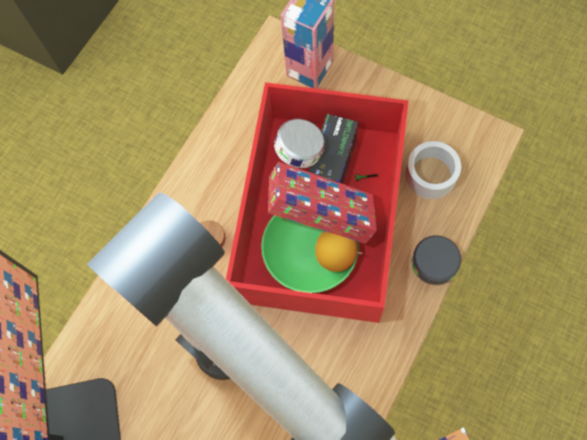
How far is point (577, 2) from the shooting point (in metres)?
2.520

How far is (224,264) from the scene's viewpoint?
1.276m

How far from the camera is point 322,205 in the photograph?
115.7cm

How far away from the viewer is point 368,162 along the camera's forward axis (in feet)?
4.359

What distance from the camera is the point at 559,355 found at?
6.862 feet

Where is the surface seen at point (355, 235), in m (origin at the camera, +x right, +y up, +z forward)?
(0.105, -0.026, 1.187)

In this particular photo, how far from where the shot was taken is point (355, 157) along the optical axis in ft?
4.375

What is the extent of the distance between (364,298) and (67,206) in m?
1.404

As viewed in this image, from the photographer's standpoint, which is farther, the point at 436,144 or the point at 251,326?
the point at 436,144

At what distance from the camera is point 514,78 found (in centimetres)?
242.3

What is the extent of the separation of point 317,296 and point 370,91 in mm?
473

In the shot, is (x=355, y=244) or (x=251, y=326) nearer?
(x=251, y=326)

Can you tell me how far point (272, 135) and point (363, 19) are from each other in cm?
133.6

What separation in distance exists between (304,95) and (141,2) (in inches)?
61.22

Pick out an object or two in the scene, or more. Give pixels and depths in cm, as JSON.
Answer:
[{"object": "box", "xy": [308, 39], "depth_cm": 123.9}, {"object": "can", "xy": [436, 259], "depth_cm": 122.4}]

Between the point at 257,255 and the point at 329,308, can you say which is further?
the point at 257,255

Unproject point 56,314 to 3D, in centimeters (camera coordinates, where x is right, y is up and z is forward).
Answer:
(-73.3, -29.3, 220.8)

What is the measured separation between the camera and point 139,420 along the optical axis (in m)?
1.189
